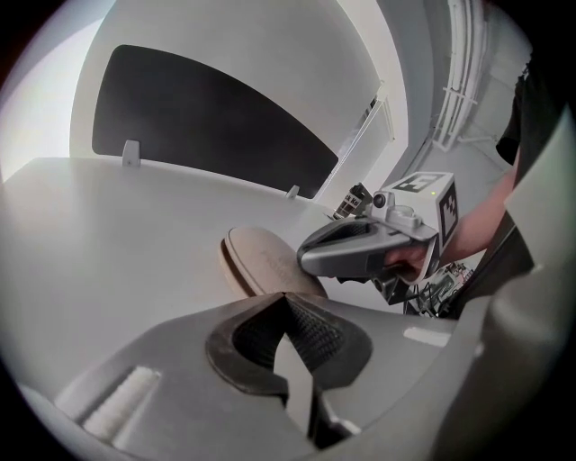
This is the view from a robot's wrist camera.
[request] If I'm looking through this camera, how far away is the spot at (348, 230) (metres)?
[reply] About 0.150 metres.
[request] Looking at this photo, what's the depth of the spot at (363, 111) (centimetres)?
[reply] Roughly 70.3 centimetres from the viewpoint.
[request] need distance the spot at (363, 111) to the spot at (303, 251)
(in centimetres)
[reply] Best guess: 115.0 centimetres.
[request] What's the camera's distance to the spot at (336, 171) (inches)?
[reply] Approximately 40.8 inches.
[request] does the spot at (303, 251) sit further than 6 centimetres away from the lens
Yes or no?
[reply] yes
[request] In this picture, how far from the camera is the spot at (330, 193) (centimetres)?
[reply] Somewhere near 119.8 centimetres.
